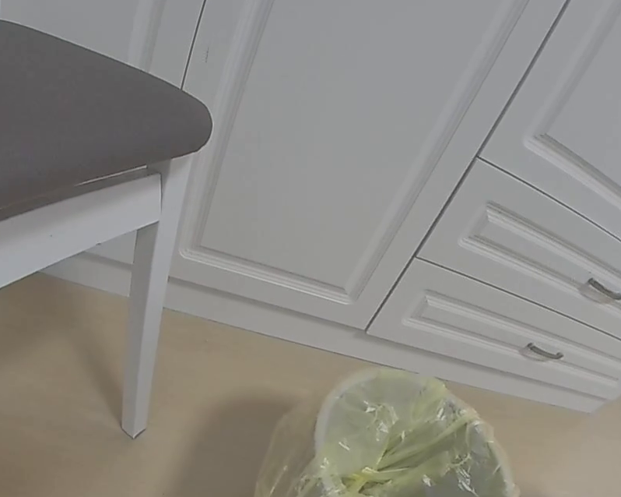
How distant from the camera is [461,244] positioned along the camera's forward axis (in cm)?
62.5

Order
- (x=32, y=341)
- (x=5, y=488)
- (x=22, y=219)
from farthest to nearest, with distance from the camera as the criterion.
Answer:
(x=32, y=341)
(x=5, y=488)
(x=22, y=219)

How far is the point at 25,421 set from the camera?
432 millimetres

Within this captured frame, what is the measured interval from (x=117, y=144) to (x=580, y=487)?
1042 millimetres

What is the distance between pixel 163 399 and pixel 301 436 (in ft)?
1.025

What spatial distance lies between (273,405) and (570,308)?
596 mm

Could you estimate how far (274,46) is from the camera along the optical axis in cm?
46.9

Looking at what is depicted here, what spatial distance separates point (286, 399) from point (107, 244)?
15.38 inches

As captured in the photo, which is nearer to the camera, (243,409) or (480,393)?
(243,409)

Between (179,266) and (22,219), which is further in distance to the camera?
(179,266)

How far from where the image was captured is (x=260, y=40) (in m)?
0.464

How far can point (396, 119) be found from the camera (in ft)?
1.711

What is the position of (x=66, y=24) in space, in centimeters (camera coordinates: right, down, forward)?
(-29.7, -28.9, 43.2)

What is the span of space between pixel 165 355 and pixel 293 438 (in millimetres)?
365

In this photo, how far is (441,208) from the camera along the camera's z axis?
59.4cm

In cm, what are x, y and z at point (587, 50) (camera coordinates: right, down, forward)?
(36.6, -27.9, 45.9)

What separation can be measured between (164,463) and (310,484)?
0.935ft

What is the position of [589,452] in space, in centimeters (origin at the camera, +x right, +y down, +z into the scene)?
(71.9, 48.9, 81.0)

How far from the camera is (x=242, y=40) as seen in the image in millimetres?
464

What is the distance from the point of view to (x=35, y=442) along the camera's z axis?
1.364 ft

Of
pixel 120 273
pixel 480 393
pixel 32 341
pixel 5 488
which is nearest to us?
pixel 5 488

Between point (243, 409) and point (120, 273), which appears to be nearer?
point (243, 409)

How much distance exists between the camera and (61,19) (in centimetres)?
42.8
